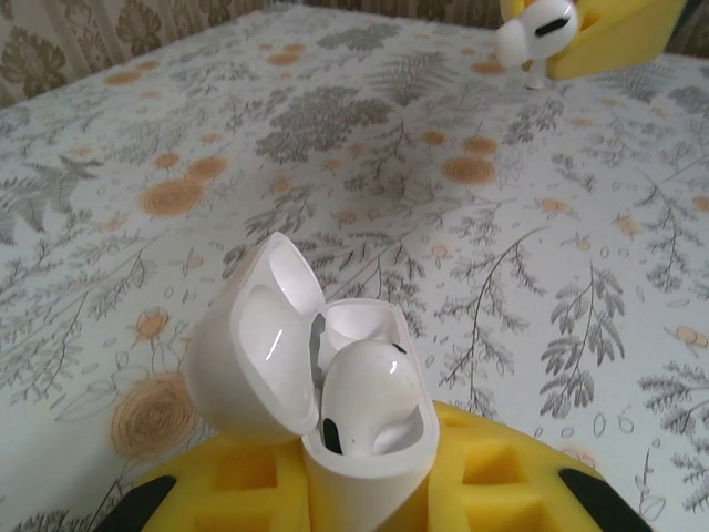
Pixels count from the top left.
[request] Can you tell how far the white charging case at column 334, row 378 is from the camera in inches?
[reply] 2.6 inches
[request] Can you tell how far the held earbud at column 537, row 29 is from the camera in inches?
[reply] 4.7 inches
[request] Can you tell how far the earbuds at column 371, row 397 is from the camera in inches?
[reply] 2.5 inches
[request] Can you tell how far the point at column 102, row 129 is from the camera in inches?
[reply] 15.5 inches
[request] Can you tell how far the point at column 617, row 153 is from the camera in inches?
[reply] 13.4 inches
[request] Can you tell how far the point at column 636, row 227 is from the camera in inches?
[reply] 10.8 inches
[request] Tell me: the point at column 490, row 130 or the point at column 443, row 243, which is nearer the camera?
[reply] the point at column 443, row 243
